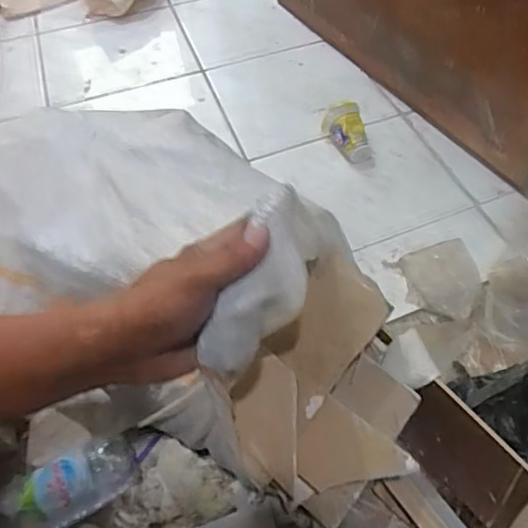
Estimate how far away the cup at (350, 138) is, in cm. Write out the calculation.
Edges: (346, 100), (365, 168)
Actual span ≈ 12.0 cm
Apparent span = √((365 − 346)² + (168 − 100)²) = 71 px
Focal length ≈ 560 px
Depth = focal length × actual span ÷ apparent span = 560 × 12.0 ÷ 71 = 94.6 cm
